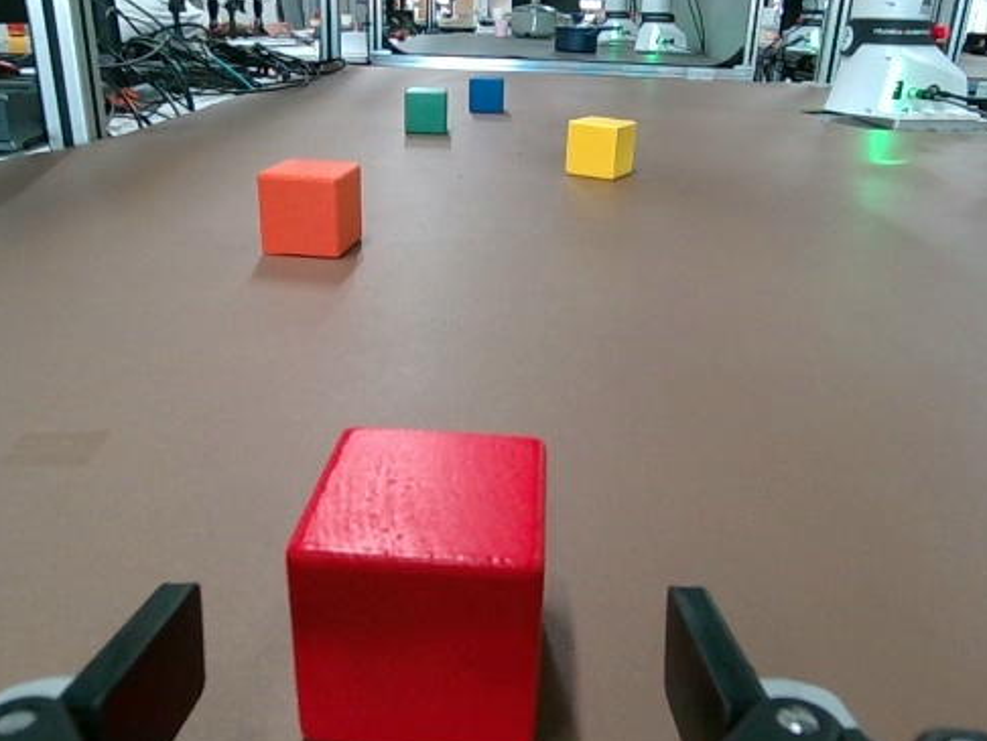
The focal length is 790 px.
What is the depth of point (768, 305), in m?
0.418
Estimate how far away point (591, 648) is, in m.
0.187
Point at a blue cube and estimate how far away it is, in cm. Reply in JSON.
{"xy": [486, 86], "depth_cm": 114.9}
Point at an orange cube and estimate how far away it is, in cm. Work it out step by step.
Pixel: (309, 197)
Opposite edges: (260, 208), (360, 208)
Size in pixels = 360 − 260 = 100 px
Actual size ≈ 5.9 cm
Distance from the camera = focal length × actual size ÷ size in pixels = 790 × 5.9 ÷ 100 = 46.6 cm
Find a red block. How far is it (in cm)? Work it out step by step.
Pixel: (413, 557)
Opposite edges: (290, 588), (541, 596)
Size in pixels = √((541 − 290)² + (596 − 588)²) = 251 px
Actual size ≈ 4.7 cm
Distance from the camera = focal length × actual size ÷ size in pixels = 790 × 4.7 ÷ 251 = 14.8 cm
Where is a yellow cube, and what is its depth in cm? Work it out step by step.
Pixel: (598, 147)
Opposite edges: (567, 144), (635, 152)
Size in pixels = √((635 − 567)² + (152 − 144)²) = 68 px
Actual size ≈ 6.5 cm
Distance from the camera = focal length × actual size ÷ size in pixels = 790 × 6.5 ÷ 68 = 75.5 cm
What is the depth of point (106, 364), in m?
0.322
